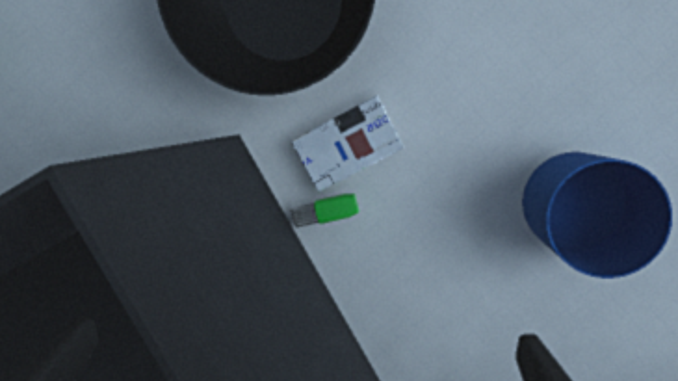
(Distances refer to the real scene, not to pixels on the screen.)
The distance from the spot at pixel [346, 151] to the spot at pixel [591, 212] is 15.2 centimetres.
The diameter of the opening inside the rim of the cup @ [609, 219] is 5.9 centimetres.
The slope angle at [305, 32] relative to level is 0°.
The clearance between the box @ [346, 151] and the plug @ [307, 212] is 0.5 centimetres.
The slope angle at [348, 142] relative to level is 0°.
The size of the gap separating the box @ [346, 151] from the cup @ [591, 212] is 7.7 centimetres.
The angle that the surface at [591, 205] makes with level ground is 0°.
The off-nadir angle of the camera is 11°.
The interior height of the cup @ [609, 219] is 4.6 centimetres.
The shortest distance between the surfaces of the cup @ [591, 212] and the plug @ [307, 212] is 9.9 centimetres.
